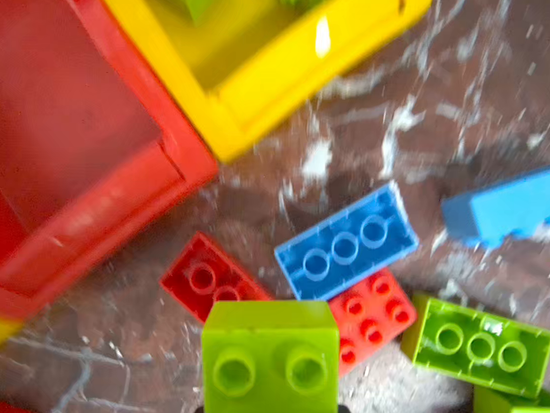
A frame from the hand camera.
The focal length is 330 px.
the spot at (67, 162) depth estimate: 19cm
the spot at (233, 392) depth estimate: 7cm
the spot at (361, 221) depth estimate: 17cm
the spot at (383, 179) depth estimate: 19cm
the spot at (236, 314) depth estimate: 8cm
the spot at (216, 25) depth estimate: 19cm
